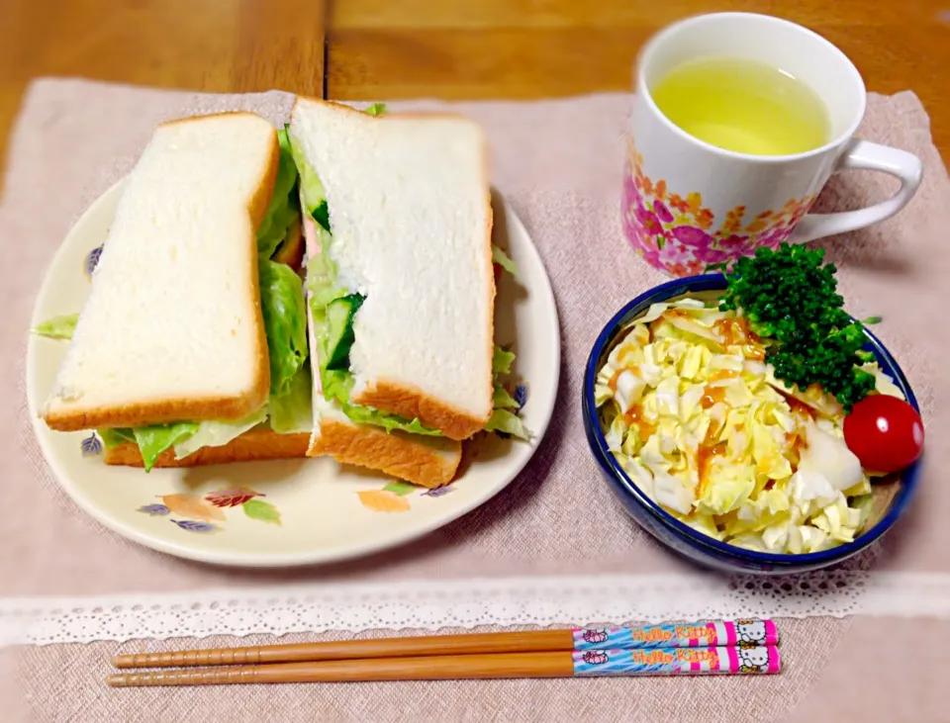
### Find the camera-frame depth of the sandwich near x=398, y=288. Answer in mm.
It's about 420 mm away.

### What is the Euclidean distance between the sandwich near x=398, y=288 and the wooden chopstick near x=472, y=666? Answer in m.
It comes to 0.128 m.

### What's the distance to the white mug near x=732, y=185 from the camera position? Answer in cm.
The depth is 42.0 cm.

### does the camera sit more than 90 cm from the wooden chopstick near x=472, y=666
no

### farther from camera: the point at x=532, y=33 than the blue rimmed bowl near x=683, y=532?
yes

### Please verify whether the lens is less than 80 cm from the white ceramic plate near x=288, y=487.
yes

